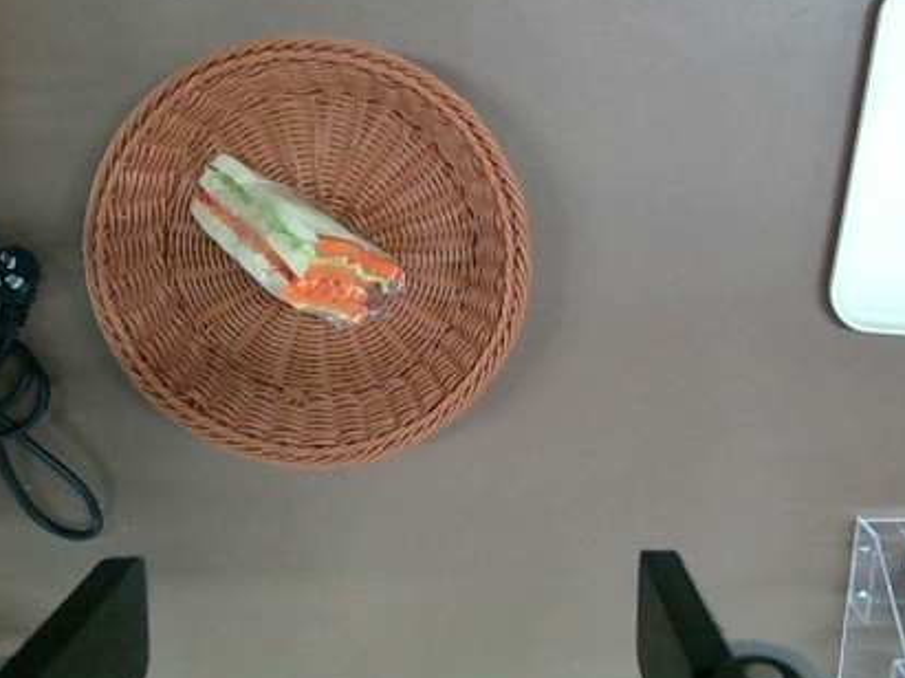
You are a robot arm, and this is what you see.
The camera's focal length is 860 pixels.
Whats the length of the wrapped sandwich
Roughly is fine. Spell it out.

six inches

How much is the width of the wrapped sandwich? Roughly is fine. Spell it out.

two inches

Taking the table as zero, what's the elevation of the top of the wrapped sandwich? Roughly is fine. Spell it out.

five inches

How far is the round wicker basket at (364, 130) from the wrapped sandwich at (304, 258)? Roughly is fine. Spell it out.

five inches

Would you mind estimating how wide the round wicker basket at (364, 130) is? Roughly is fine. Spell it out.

twelve inches

